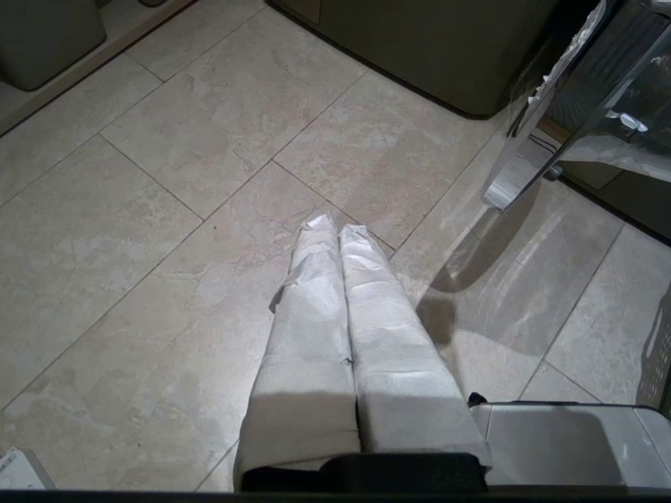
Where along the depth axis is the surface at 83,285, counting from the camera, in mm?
823 mm
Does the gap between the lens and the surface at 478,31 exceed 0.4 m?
Yes
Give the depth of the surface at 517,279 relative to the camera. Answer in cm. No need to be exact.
93 cm
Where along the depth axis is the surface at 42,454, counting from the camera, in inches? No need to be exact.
28 in
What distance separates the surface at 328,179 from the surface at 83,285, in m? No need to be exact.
0.54 m
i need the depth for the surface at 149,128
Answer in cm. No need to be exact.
98 cm
